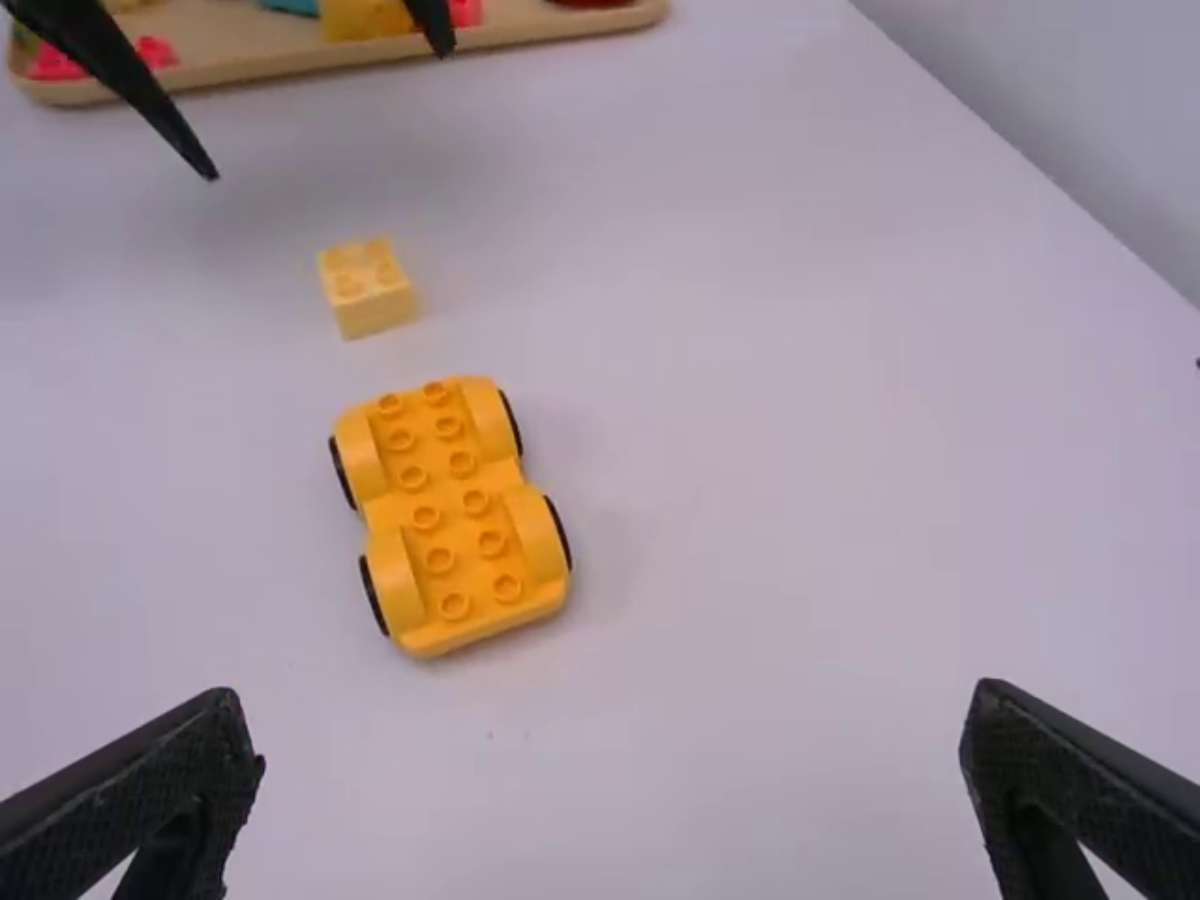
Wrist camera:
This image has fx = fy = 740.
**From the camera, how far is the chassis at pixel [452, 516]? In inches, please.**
Maybe 9.2 in.

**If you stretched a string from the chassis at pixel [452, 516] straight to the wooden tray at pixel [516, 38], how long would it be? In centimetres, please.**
Looks like 33.5 cm.

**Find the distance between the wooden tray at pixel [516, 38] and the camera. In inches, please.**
Maybe 17.1 in.

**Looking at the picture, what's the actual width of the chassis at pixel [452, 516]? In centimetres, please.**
It's about 5.4 cm across.

